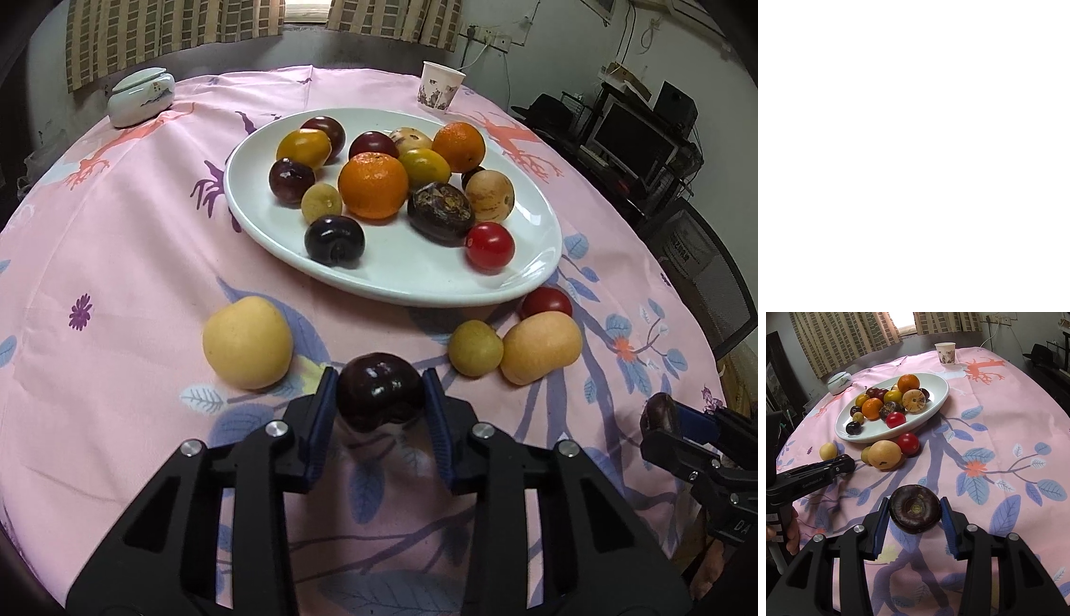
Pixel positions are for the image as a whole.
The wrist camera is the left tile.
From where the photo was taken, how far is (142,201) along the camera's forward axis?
173mm

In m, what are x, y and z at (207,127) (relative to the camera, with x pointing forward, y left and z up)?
(0.269, 0.213, 0.216)

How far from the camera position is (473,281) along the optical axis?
0.561 ft

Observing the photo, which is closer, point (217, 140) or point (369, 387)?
point (369, 387)

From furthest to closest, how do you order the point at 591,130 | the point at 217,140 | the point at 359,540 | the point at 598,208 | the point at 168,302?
the point at 591,130 > the point at 598,208 > the point at 217,140 > the point at 168,302 > the point at 359,540

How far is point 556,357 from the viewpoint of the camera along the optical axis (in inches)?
4.51

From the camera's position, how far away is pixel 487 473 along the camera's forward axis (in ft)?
0.202

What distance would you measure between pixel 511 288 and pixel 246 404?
0.136m

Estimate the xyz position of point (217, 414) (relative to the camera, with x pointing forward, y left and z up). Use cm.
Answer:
(10.6, 7.0, -5.0)

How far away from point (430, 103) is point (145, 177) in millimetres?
415

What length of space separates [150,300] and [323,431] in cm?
12.9

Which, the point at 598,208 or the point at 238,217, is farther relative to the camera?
the point at 598,208

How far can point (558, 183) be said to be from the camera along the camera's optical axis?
313mm

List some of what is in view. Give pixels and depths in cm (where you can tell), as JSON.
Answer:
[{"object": "yellow pear", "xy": [246, 342], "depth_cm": 10.2}, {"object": "red tomato", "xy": [546, 303], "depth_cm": 14.8}, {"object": "lidded ceramic jar", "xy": [140, 96]}, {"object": "dark purple plum", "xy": [380, 391], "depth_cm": 10.4}, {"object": "small yellow-green fruit", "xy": [474, 346], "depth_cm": 12.8}, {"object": "white oval plate", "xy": [403, 280], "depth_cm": 16.1}]

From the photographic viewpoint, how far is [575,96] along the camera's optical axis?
914 millimetres

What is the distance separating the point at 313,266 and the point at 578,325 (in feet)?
0.604

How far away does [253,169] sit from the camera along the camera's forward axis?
0.594 feet

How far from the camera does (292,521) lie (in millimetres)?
86
